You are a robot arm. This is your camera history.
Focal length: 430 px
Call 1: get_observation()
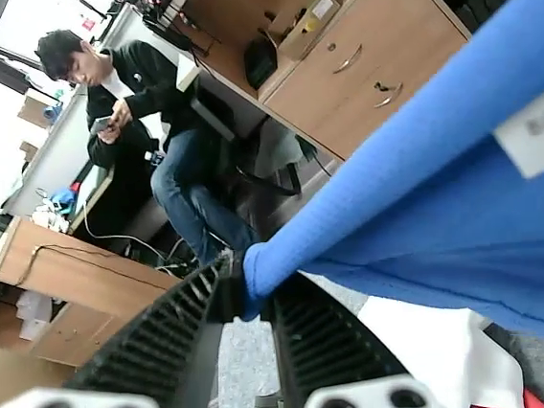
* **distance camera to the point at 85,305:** 2.0 m
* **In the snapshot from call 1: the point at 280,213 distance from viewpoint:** 2.1 m
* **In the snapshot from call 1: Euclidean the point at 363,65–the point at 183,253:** 1.6 m
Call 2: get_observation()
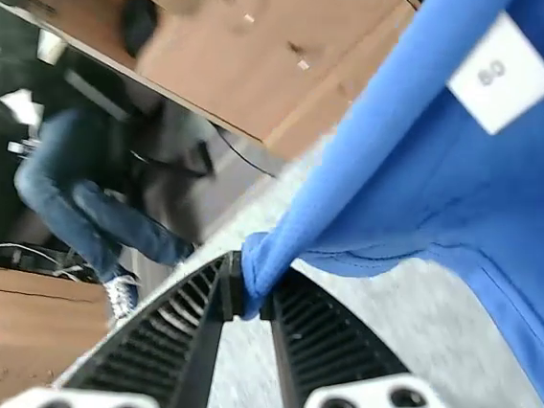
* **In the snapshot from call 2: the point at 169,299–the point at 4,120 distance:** 1.8 m
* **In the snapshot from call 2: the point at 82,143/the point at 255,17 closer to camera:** the point at 255,17
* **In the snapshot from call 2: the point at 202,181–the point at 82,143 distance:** 0.5 m
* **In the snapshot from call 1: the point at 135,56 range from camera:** 1.9 m
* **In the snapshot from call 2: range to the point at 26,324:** 1.8 m
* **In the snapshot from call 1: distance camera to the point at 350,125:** 1.5 m
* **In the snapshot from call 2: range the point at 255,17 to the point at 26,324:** 1.6 m
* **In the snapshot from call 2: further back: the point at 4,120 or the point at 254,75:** the point at 4,120
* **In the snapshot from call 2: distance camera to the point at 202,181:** 1.7 m
